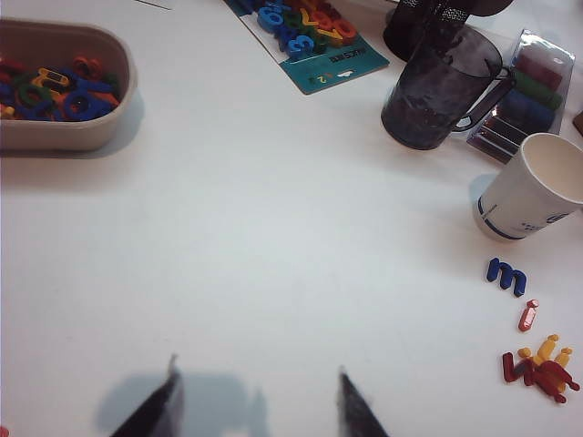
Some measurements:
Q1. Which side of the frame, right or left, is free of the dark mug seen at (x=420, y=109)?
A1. Left

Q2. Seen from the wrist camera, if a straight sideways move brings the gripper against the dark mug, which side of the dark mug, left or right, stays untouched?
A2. Right

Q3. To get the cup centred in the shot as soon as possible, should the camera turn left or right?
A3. Right

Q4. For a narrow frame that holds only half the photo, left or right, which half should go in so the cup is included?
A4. Right

